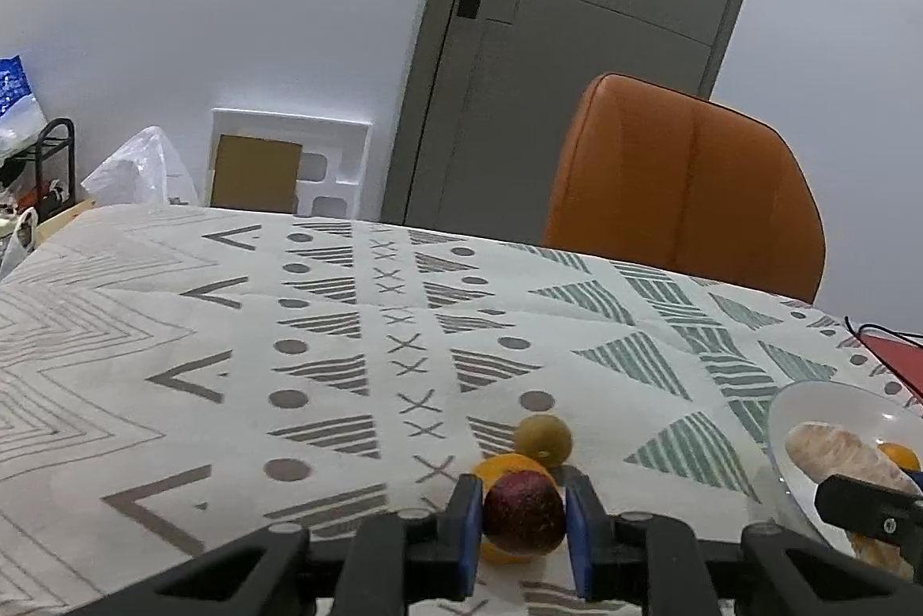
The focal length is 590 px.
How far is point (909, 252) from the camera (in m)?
0.971
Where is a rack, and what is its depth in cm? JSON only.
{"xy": [57, 137], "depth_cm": 120.4}
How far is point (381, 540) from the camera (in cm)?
9.1
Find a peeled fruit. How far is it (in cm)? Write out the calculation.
Location: (540, 437)
Edge pixels: (518, 425), (570, 452)
Span in pixels = sqrt((570 - 518)^2 + (452 - 425)^2) = 59 px
Physical span: about 2.7 cm
Depth = focal length * physical span / span in pixels = 590 * 2.7 / 59 = 27.0 cm
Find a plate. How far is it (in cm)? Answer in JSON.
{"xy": [878, 420], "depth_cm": 34.6}
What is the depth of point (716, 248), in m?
0.838
